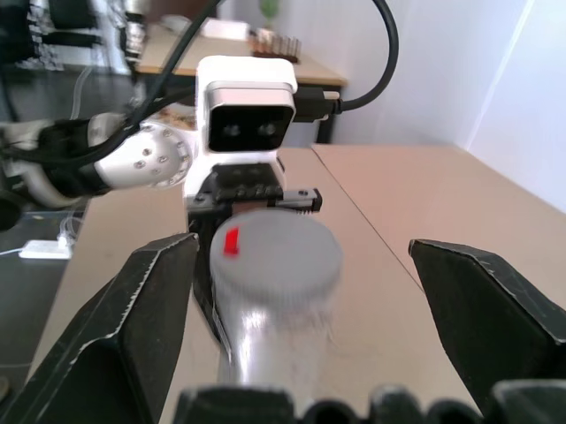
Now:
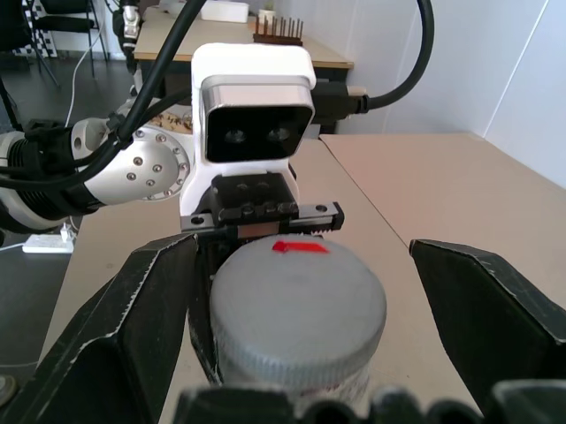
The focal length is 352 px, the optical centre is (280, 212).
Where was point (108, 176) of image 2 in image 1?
[119, 163]
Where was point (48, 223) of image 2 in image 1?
[60, 203]
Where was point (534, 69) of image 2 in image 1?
[511, 87]
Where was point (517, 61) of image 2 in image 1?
[496, 80]
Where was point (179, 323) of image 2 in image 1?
on the gripper
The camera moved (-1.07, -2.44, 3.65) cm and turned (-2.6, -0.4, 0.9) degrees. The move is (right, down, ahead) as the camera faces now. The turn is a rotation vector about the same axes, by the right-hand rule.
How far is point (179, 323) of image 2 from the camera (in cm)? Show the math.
Same point in image 1: it moves with the camera, so can't triangulate
Estimated depth ≈ 8.3 cm
